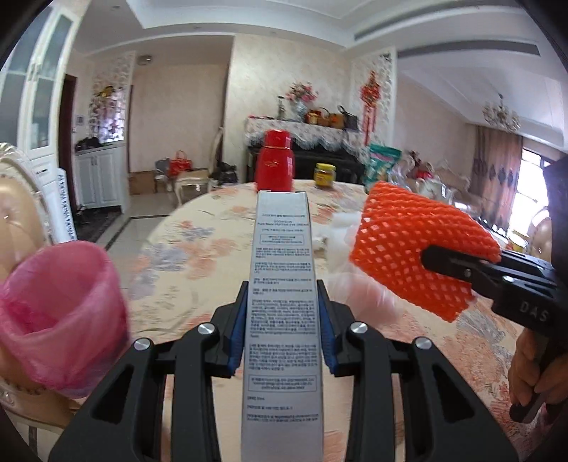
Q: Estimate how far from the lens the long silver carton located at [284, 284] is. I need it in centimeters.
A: 10.7 cm
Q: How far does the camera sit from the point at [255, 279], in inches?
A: 4.2 in
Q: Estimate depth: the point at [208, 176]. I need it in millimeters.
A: 2608 mm
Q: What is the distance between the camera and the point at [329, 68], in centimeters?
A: 248.2 cm
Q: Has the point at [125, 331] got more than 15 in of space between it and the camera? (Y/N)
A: N
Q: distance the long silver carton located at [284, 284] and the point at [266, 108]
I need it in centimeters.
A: 293.9 cm
